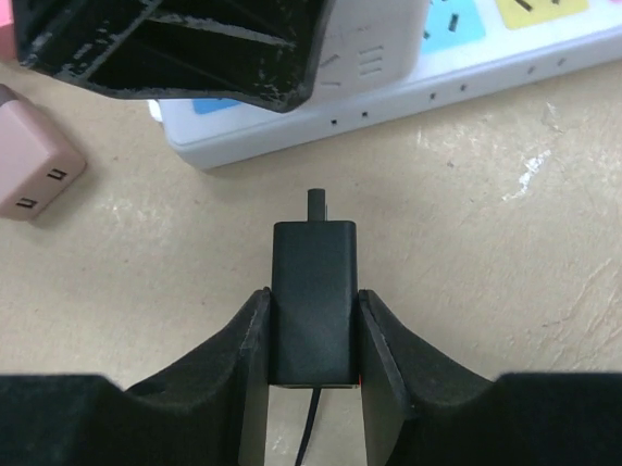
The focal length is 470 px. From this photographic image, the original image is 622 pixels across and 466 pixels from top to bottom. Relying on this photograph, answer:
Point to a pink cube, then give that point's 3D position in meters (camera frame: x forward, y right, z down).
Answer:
(16, 159), at (0.195, -0.121, -0.030)

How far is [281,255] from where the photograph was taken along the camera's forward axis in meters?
0.143

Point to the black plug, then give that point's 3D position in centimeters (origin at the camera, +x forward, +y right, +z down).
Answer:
(313, 290), at (13.6, 0.1, 1.7)

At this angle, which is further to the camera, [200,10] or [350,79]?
[350,79]

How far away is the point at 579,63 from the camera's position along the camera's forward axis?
193 millimetres

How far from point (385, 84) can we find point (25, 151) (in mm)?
149

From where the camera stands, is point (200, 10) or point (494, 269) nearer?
point (200, 10)

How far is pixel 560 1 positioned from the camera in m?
0.180

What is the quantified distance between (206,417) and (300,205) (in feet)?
0.468

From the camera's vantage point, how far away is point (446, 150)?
207 millimetres

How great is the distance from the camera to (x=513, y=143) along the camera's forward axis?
8.09 inches

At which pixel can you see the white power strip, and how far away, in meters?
[461,84], 0.186 meters

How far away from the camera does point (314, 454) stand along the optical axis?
195mm

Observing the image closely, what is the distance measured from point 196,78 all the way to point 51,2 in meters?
0.040

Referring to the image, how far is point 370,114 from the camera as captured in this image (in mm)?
192

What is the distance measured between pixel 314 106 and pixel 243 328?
0.095 meters

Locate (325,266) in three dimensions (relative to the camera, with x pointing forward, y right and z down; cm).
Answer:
(13.9, 0.4, 1.0)

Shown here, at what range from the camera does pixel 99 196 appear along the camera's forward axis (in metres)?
0.216

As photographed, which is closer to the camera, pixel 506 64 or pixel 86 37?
pixel 86 37

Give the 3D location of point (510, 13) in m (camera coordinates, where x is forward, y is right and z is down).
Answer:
(0.181, 0.078, -0.086)
